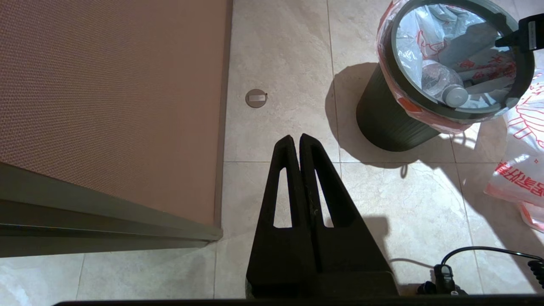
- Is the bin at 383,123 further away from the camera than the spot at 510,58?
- Yep.
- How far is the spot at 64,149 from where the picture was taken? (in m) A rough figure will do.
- 0.19 meters.
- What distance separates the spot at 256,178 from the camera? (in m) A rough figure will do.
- 0.71 meters.
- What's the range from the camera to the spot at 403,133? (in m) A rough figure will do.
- 0.61 meters.
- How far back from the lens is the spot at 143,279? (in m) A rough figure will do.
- 0.63 meters.
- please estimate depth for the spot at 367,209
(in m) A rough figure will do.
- 0.69 meters.
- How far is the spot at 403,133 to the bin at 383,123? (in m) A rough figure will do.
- 0.05 meters.
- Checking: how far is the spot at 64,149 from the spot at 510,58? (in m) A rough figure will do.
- 0.66 meters.
